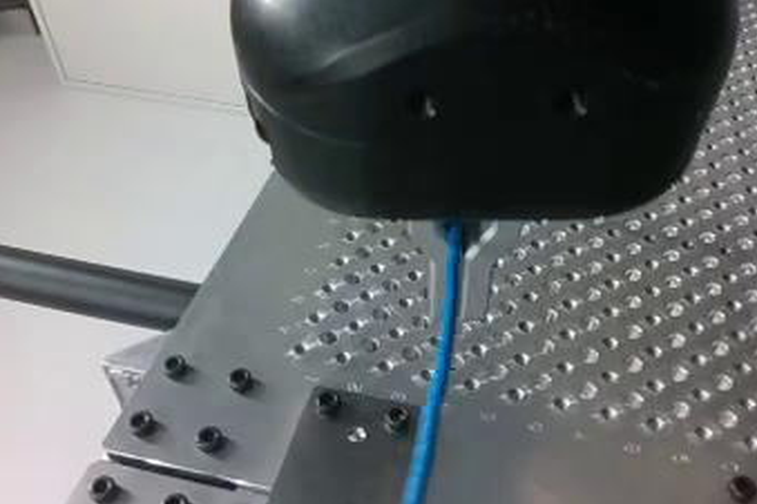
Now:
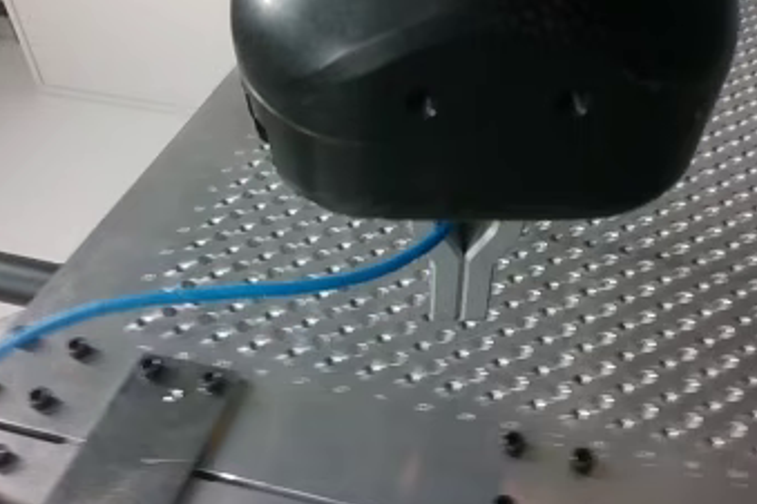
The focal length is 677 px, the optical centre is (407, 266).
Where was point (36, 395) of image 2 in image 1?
[207, 436]
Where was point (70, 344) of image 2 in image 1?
[232, 377]
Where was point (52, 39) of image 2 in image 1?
[77, 32]
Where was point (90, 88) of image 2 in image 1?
[115, 82]
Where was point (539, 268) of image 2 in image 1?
[714, 284]
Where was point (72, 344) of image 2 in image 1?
[235, 377]
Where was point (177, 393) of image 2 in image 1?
[360, 432]
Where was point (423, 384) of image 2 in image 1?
[622, 419]
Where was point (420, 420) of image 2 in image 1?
[630, 460]
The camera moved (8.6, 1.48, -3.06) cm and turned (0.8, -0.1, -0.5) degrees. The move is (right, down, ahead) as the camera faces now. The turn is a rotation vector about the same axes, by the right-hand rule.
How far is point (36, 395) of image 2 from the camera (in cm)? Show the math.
Match in image 1: (207, 436)
Lens distortion: small
Corrected for the turn = (207, 436) rotated by (-0.8, 0.1, 0.5) degrees = (206, 444)
Shift in x = 206 - 36 = 170 px
Pixels from centre = 206 - 407 = -201 px
Depth = (focal length · move right - pixels from centre · move ahead) / shift = (677 · 8.6 - (-201) · (-3.06)) / 170 = (5822.2 - 615.06) / 170 = 5207.14 / 170 = 30.6 cm
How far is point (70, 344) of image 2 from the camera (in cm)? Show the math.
Match in image 1: (232, 377)
Lens distortion: small
Corrected for the turn = (232, 377) rotated by (-0.8, 0.1, 0.5) degrees = (232, 385)
Shift in x = 232 - 70 = 162 px
Pixels from centre = 232 - 407 = -175 px
Depth = (focal length · move right - pixels from centre · move ahead) / shift = (677 · 8.6 - (-175) · (-3.06)) / 162 = (5822.2 - 535.5) / 162 = 5286.7 / 162 = 32.6 cm
